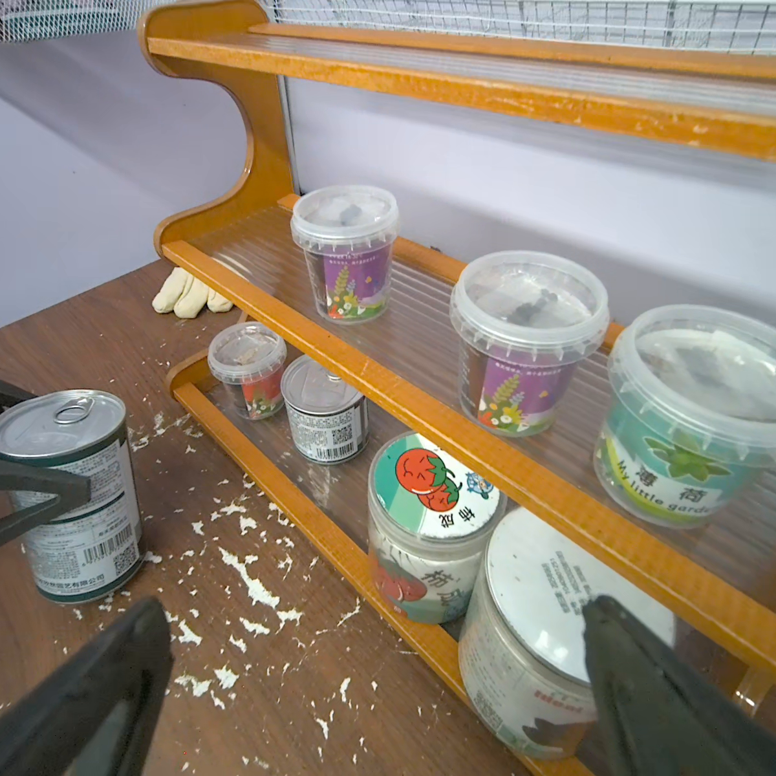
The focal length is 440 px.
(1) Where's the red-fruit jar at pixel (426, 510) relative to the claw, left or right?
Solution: right
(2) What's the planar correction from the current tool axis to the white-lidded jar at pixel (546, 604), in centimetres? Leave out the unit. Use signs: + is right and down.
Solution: (+7.8, +8.5)
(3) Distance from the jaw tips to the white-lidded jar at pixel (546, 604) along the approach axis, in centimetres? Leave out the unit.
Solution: 7.1
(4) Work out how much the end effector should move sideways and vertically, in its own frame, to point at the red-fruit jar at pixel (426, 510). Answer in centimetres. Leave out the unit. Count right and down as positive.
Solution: (+3.1, +8.4)
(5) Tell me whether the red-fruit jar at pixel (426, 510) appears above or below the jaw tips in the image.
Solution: above
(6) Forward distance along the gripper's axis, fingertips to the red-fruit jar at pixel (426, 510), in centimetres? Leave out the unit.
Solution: 12.7
